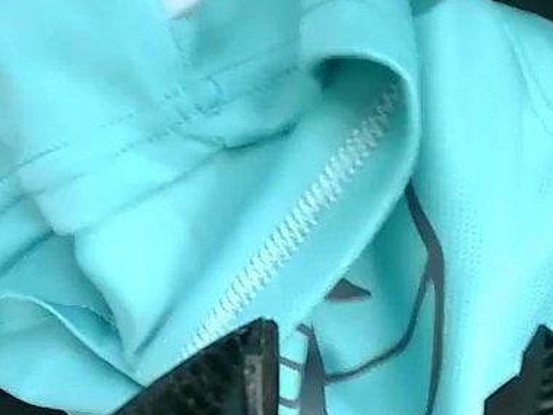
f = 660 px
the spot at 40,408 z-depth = 226 millimeters
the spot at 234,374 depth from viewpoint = 114 millimeters
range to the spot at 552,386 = 103 millimeters
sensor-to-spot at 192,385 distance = 109 millimeters
